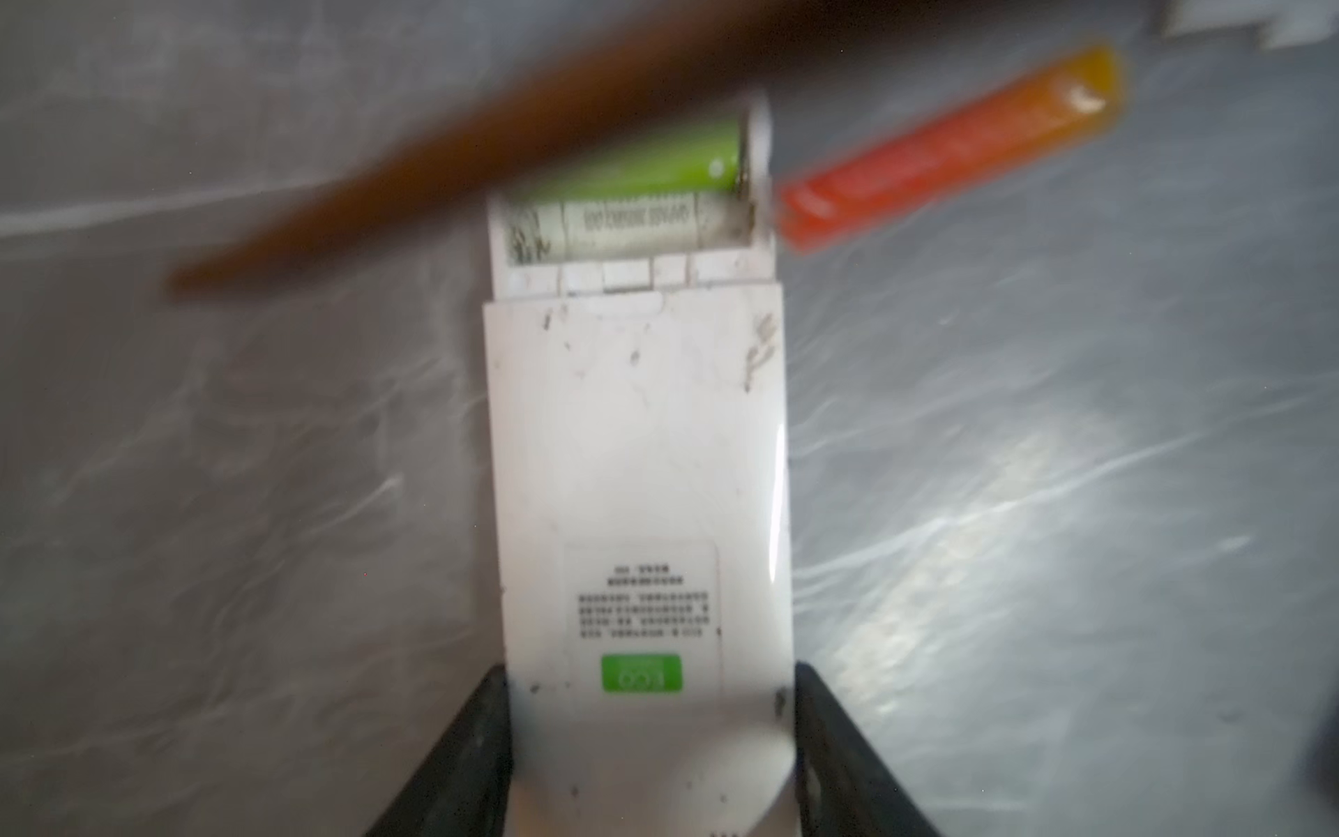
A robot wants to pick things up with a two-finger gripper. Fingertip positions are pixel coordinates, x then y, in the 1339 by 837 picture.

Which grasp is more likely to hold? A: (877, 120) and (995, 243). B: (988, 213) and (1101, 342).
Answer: A

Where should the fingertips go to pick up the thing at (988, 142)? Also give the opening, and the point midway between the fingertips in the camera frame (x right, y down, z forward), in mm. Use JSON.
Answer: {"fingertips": [[859, 123], [993, 261]], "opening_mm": 34, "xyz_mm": [50, -37, 86]}

